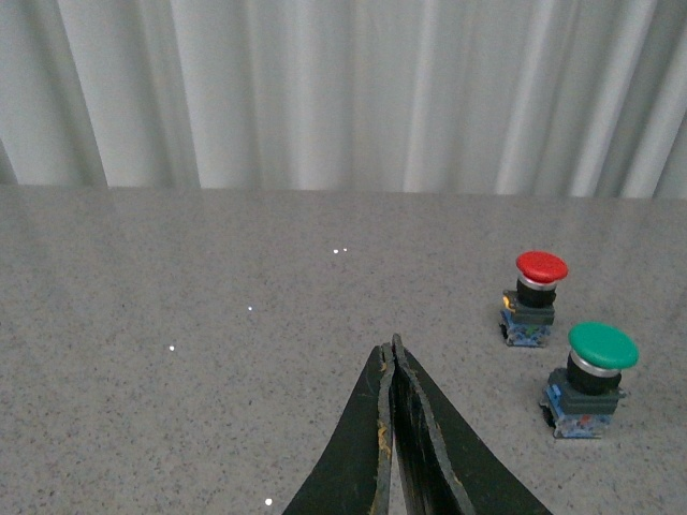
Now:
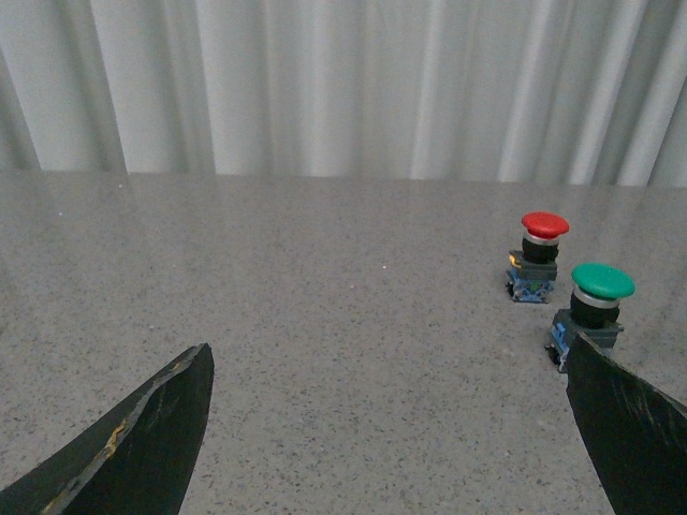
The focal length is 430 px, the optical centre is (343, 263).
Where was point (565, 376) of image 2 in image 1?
[560, 442]
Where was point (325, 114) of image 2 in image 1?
[313, 125]
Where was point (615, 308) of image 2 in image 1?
[616, 376]
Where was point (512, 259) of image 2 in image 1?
[506, 301]
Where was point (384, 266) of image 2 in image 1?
[371, 301]
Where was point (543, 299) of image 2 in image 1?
[539, 344]
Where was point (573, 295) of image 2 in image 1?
[570, 358]
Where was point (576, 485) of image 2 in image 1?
out of view
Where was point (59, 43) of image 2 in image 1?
[30, 51]
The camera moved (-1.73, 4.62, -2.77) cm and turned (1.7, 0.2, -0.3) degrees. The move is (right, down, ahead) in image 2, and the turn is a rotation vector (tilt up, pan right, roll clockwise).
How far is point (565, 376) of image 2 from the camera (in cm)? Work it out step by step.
Match in image 1: (560, 442)
Lens distortion: small
Without the rotation = (560, 442) rotated by (-1.7, -0.2, 0.3) degrees = (560, 458)
Shift in y = 458 - 376 = 82 px
Pixels from centre = 458 - 263 = 195 px
Depth = (focal length * move down - pixels from centre * move ahead) / shift = (430 * 4.62 - 195 * (-2.77)) / 82 = (1986.6 - (-540.15)) / 82 = 2526.75 / 82 = 30.8 cm
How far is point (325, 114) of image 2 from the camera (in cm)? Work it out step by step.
Match in image 1: (313, 125)
Lens distortion: small
Without the rotation = (313, 125) rotated by (-1.7, -0.2, 0.3) degrees = (312, 139)
Shift in y = 139 - 114 = 25 px
Pixels from centre = 139 - 263 = -124 px
Depth = (focal length * move down - pixels from centre * move ahead) / shift = (430 * 4.62 - (-124) * (-2.77)) / 25 = (1986.6 - 343.48) / 25 = 1643.12 / 25 = 65.7 cm
